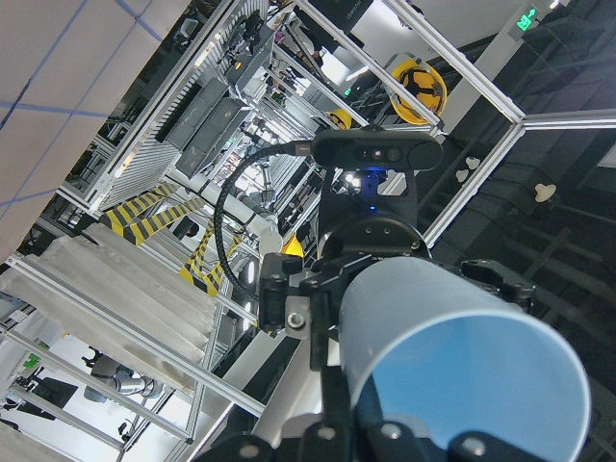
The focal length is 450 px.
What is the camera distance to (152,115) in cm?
166.8

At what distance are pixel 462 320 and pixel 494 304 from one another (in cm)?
7.0

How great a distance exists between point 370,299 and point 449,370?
0.06 meters

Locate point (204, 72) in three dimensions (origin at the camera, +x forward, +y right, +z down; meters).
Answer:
(1.854, -0.440, -0.665)

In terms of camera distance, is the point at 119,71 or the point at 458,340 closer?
the point at 458,340

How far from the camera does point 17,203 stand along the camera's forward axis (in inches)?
39.94

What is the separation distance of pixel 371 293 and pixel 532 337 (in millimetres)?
59

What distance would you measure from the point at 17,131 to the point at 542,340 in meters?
0.90

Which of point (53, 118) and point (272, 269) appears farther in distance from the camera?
point (53, 118)

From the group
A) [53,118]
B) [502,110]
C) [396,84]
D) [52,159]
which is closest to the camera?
[53,118]

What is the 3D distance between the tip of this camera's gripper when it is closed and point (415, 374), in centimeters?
6.2

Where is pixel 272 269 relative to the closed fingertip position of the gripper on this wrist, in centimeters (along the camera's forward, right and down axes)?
(8.7, -3.3, -3.7)

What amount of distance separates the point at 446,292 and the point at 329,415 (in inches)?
2.20

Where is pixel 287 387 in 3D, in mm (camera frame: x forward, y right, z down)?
(542, -28, 188)

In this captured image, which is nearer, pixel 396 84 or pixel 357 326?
pixel 357 326

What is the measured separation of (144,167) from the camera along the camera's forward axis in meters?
2.09

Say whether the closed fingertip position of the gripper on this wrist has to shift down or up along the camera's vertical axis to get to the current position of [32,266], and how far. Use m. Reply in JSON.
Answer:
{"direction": "down", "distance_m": 0.043}

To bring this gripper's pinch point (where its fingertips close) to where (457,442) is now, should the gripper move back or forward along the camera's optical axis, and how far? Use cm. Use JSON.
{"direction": "back", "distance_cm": 5.3}

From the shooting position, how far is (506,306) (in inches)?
5.39

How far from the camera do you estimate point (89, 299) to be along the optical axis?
140.3cm

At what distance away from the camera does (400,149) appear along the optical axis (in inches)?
11.52

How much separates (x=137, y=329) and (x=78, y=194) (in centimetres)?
62.2

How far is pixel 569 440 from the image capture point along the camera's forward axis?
0.15 meters

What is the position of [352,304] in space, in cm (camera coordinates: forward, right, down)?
(18.3, 1.7, 3.0)

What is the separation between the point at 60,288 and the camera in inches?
53.91

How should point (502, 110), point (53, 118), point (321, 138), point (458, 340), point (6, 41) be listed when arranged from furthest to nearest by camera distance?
point (502, 110)
point (53, 118)
point (6, 41)
point (321, 138)
point (458, 340)

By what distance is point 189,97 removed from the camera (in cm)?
194.2
